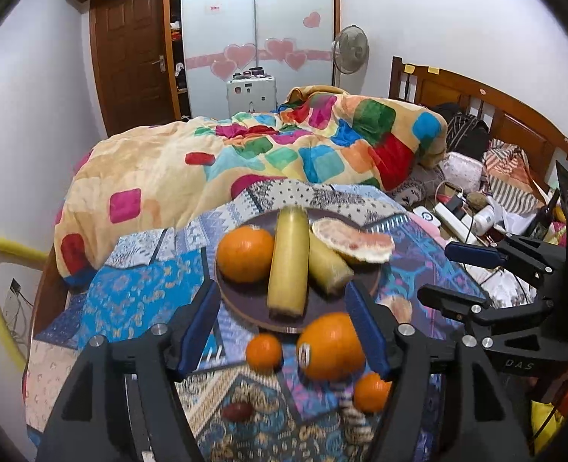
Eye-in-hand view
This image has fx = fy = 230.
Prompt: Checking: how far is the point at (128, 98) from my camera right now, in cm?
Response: About 173.6cm.

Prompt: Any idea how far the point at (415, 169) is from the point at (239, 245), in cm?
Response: About 68.1cm.

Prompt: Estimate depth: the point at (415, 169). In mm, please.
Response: About 663mm.

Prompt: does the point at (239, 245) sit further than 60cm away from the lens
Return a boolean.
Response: False

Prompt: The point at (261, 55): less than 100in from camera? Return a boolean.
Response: True

